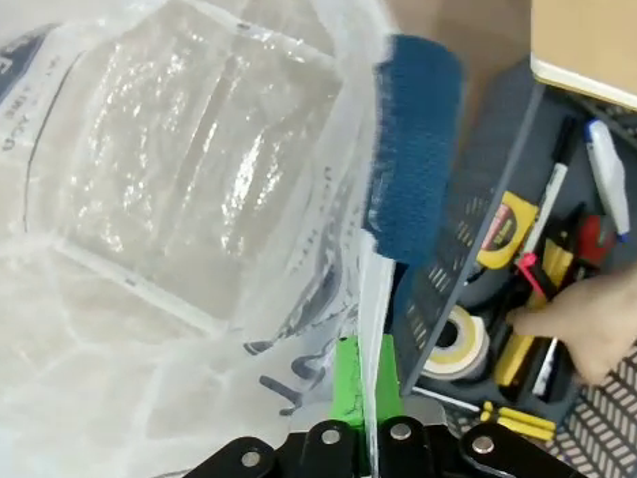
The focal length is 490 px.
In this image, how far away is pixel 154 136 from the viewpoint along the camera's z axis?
27.5cm

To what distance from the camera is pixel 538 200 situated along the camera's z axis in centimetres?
31.8

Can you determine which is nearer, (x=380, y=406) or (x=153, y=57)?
(x=380, y=406)

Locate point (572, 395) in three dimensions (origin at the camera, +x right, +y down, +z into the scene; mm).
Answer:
(198, 121, 337)

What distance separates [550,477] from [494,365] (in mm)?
264

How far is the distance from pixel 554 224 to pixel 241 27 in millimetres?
244

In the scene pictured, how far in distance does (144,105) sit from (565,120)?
0.277 meters

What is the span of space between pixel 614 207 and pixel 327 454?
1.020 ft

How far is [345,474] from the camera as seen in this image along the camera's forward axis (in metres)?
0.087

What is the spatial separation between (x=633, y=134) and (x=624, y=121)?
0.014m

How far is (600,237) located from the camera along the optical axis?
31.7 cm

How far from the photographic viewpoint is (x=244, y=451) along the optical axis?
0.097m

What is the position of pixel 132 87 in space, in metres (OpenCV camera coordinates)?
(-0.111, -0.091, 0.272)

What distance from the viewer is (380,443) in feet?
0.314

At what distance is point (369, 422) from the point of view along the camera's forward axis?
0.348 ft

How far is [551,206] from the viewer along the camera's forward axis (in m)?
0.319

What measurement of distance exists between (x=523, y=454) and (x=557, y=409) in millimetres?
301

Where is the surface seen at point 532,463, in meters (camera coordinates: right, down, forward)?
(0.042, 0.044, 0.084)

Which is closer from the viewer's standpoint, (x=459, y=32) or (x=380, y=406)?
(x=380, y=406)

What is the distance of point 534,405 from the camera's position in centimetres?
33.3

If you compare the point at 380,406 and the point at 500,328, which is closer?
the point at 380,406
